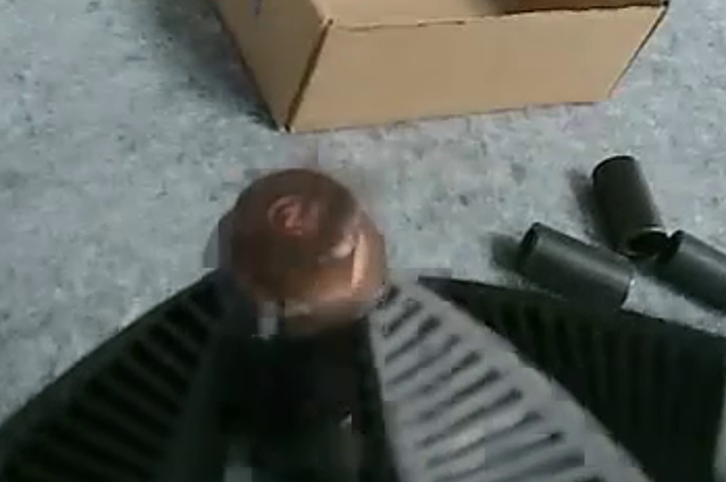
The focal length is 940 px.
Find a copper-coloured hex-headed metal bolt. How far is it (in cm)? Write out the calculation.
Position in the image: (298, 244)
Endpoints: (246, 187), (363, 316)
Apparent span = √((363 − 246)² + (316 − 187)²) = 174 px
True span ≈ 2.0 cm
Distance from the camera = focal length × true span / apparent span = 940 × 2.0 / 174 = 10.8 cm
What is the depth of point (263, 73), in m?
0.320
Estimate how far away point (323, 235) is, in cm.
10.3
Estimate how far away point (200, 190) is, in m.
0.288
